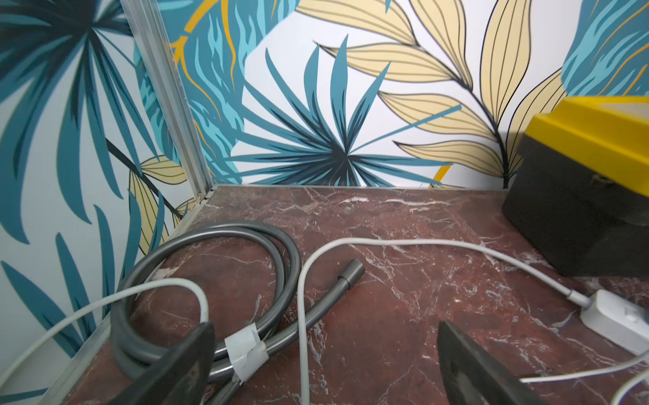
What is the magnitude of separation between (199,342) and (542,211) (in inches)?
16.95

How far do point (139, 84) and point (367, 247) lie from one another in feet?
1.411

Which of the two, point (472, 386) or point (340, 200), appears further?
point (340, 200)

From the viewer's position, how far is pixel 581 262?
27.7 centimetres

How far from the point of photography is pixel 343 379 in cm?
21.3

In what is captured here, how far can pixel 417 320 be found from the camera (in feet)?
0.838

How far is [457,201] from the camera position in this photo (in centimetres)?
42.7

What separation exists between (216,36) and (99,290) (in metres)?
0.388

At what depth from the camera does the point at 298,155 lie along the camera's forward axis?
0.474 m

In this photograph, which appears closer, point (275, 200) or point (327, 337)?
point (327, 337)

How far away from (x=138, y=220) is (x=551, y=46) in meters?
0.711

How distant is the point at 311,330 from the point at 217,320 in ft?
0.351

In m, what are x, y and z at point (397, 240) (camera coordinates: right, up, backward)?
(0.110, -0.054, -0.338)

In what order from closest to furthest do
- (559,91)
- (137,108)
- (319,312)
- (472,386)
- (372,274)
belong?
(472,386)
(319,312)
(372,274)
(137,108)
(559,91)

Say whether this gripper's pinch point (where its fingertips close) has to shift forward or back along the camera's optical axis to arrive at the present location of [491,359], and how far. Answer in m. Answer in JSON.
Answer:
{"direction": "back", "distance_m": 0.024}

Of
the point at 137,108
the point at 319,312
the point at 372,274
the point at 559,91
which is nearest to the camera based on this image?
the point at 319,312

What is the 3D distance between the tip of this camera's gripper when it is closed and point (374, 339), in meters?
0.177

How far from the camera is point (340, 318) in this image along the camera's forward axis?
0.844ft

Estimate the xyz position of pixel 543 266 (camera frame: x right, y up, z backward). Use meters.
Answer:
(0.304, -0.084, -0.314)

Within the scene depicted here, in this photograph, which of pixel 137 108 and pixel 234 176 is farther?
pixel 234 176

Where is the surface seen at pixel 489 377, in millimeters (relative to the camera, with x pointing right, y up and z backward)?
(48, -47, -65)

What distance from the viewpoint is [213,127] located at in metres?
0.449

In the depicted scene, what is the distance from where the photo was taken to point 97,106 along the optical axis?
294mm

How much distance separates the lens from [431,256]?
32.8 centimetres

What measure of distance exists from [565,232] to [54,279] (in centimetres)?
61.1

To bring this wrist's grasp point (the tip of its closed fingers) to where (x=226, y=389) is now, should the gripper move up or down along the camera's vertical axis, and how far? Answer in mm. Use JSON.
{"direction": "down", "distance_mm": 101}

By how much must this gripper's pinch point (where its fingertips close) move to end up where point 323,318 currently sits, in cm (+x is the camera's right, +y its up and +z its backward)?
(0.0, -7.4, -16.2)
